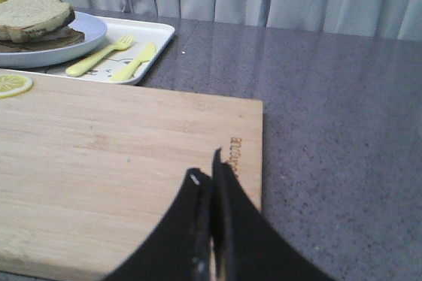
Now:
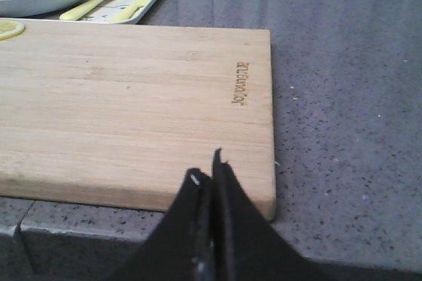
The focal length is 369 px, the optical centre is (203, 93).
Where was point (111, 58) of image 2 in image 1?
[114, 124]
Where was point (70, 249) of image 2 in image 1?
out of view
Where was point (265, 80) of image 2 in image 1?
[255, 159]
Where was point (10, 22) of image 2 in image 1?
[19, 76]
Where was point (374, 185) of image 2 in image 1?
[350, 278]
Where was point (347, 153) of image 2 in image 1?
[327, 243]
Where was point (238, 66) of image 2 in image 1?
[231, 142]
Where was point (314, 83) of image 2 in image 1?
[301, 160]
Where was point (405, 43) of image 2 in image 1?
[387, 121]
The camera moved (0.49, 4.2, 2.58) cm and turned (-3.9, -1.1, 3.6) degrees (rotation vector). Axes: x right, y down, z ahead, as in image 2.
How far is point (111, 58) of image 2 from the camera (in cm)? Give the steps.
In image 1: (114, 124)
Lens distortion: small
With the camera's turn undone = (114, 124) rotated by (3.9, 1.1, -3.6) degrees = (123, 104)
Shift in y = 104 - 58 = 46 px
Pixels from centre = 104 - 93 = 11 px
Depth = (focal length × move down - pixels from centre × move ahead) / shift = (369 × 4.2 - 11 × 2.58) / 46 = (1549.8 - 28.38) / 46 = 1521.42 / 46 = 33.1 cm
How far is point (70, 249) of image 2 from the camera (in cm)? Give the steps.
In image 1: out of view, so can't triangulate
Estimated depth ≈ 19.0 cm
